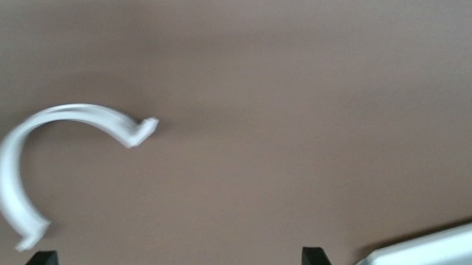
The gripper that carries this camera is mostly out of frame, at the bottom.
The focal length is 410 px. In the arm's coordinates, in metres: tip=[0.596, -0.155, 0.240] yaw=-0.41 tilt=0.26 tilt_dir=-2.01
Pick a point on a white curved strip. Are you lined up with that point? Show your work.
White curved strip: pixel (6, 171)
Where the gripper would land: (198, 80)
Offset right in the picture ≈ -0.197 m
Offset up in the picture ≈ -0.089 m
Picture right, in the arm's axes = (cos(yaw), sin(yaw)) = (cos(-0.41), sin(-0.41)) = (0.917, -0.399)
Picture up, in the arm's axes = (-sin(yaw), cos(yaw)) = (0.399, 0.917)
Move = offset right * picture right + offset up * picture up = -0.197 * (0.917, -0.399) + (-0.089) * (0.399, 0.917) = (-0.216, -0.003) m
Target = tip + move = (0.596, -0.155) + (-0.216, -0.003) = (0.380, -0.158) m
Distance to move = sqrt((-0.216)^2 + (-0.003)^2) = 0.216 m
Lined up (within 0.02 m)? 0.216 >= 0.02, so no
